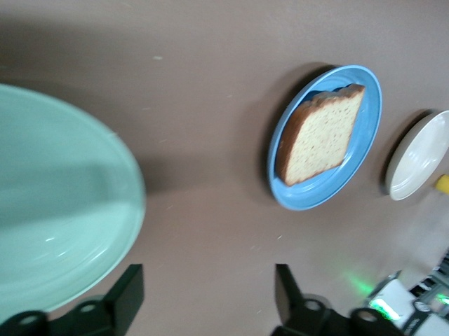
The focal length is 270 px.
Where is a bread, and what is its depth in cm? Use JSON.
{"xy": [316, 136], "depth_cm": 31.0}
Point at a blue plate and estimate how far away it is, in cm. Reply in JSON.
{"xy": [306, 195], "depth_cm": 40.2}
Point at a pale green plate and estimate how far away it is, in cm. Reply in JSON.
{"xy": [72, 189], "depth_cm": 22.5}
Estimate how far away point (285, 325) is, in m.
0.091
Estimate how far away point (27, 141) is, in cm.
19.2
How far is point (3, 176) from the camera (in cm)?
19.5
